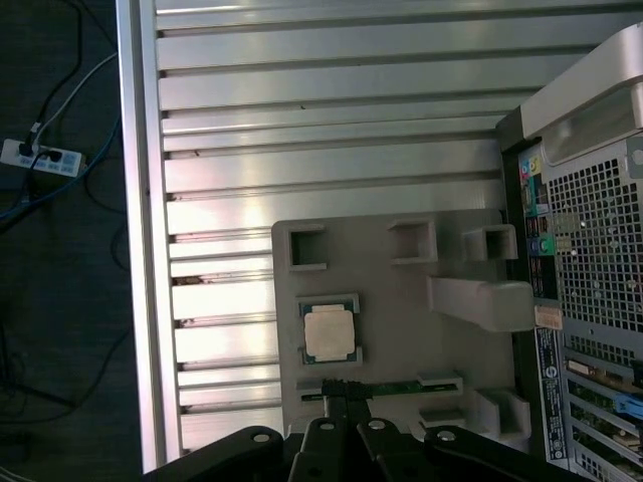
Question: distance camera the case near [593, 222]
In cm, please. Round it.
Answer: 28 cm.

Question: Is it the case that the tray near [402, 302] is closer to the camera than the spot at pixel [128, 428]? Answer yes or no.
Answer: Yes

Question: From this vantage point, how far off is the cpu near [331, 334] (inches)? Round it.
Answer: About 14 in from the camera.

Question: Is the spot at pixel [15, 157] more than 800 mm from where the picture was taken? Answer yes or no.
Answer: Yes

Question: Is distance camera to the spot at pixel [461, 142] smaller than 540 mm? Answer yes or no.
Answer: Yes

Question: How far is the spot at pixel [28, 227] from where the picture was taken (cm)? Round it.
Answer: The depth is 117 cm.

